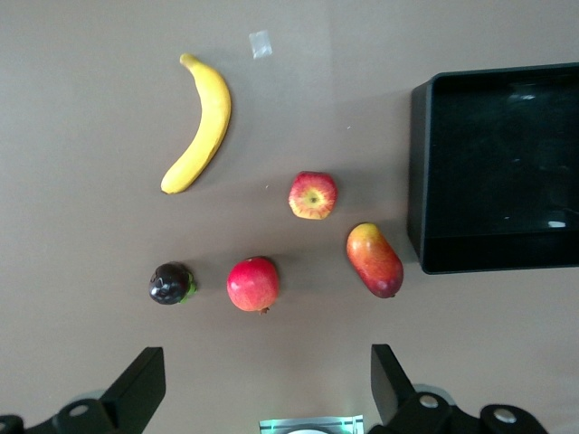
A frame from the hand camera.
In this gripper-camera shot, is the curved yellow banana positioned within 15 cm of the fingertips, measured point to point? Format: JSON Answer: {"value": false}
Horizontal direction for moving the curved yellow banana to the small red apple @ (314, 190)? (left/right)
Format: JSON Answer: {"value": "right"}
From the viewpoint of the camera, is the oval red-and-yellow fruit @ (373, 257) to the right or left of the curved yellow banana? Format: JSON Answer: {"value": "right"}
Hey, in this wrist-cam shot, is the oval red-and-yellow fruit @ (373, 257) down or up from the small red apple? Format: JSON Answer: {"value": "down"}
